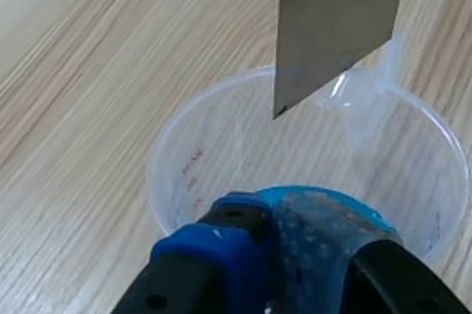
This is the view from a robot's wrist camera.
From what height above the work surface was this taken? 24.4 cm
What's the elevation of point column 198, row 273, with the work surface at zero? 16.8 cm
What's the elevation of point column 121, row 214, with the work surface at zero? 0.0 cm
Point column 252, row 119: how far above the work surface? 7.6 cm
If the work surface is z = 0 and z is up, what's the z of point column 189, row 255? 16.6 cm
